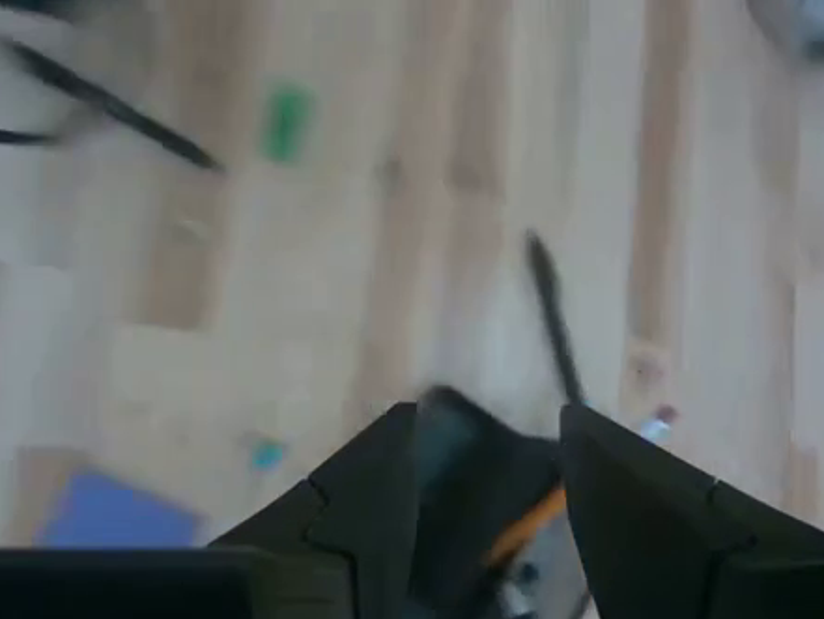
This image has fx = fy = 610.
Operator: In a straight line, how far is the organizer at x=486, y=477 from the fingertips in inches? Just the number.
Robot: 10.9
